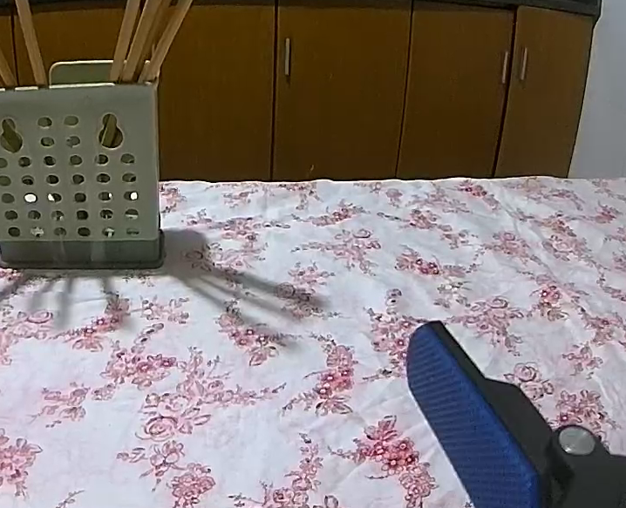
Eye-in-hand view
Prompt: In this picture, how far from the camera is the chopstick holder at 71,172 in cm?
Response: 33.5

Prompt: Need depth of pixel 371,335 from the camera. Give it in cm.
Response: 34.8

Prompt: From this vantage point, how far off is pixel 65,450 in cm?
Response: 24.0

